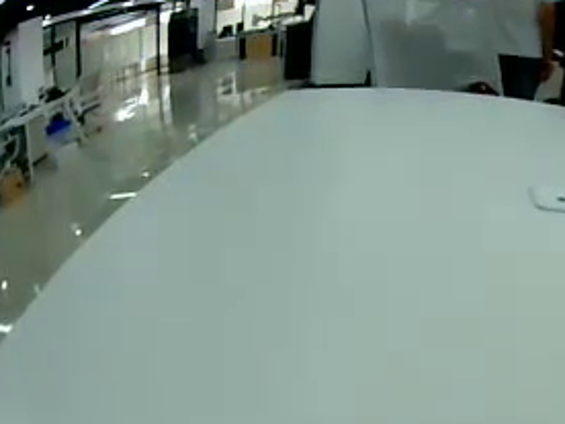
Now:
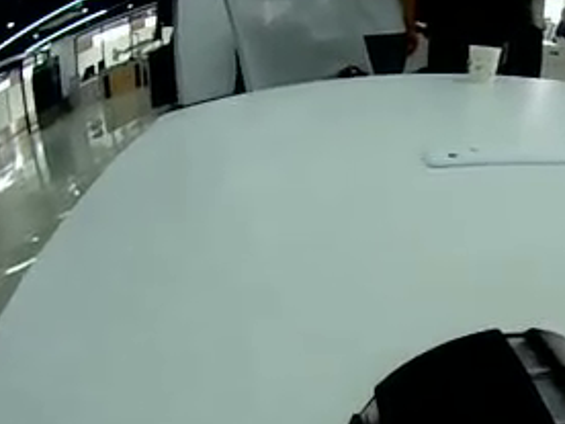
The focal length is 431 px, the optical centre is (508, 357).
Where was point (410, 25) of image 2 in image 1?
[547, 52]
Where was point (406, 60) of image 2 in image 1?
[538, 86]
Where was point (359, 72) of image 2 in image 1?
[488, 90]
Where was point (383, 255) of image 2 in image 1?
[465, 296]
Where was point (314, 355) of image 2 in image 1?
[365, 390]
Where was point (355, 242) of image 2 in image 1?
[439, 275]
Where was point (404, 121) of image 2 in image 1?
[521, 152]
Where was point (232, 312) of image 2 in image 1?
[296, 319]
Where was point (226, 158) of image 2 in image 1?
[334, 151]
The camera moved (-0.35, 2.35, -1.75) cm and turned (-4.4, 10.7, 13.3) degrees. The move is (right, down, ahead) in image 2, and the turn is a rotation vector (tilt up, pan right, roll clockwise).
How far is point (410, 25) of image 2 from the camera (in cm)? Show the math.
Same point in image 1: (547, 52)
Lens distortion: too large to triangulate
Estimated depth ≈ 149.1 cm
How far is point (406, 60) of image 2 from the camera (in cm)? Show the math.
Same point in image 1: (538, 86)
Lens distortion: too large to triangulate
Estimated depth ≈ 163.6 cm
